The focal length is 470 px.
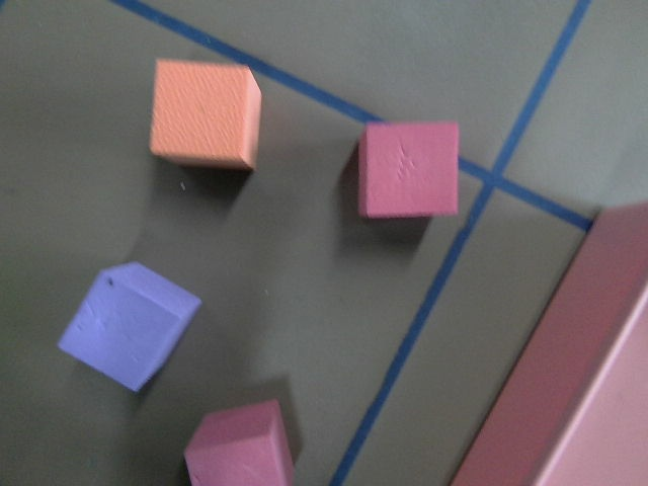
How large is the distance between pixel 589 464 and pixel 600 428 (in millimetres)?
31

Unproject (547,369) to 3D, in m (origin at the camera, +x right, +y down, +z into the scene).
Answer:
(0.157, 0.090, 0.331)

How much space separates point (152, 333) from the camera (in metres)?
0.311

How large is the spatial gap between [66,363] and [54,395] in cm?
2.8

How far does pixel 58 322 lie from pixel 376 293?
0.825 ft

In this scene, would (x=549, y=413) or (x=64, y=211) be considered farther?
(x=64, y=211)

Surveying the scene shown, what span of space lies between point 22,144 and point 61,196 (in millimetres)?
49

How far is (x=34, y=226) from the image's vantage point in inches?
14.31

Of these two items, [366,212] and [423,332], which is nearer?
[366,212]

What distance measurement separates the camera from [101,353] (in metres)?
0.310

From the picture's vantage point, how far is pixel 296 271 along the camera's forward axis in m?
0.368

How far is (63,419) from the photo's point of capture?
0.373 m

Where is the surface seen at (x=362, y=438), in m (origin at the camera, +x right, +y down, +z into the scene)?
(0.030, 0.159, 0.377)

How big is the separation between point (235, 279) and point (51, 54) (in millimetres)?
222

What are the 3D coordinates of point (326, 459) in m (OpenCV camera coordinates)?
(0.001, 0.176, 0.378)

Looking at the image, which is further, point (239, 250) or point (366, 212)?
point (239, 250)

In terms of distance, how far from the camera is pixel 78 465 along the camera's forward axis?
0.375m

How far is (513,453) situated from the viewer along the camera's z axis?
12.50 inches

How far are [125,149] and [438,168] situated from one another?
0.775 ft

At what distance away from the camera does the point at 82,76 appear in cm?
35.7

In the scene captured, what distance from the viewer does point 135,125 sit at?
1.180ft
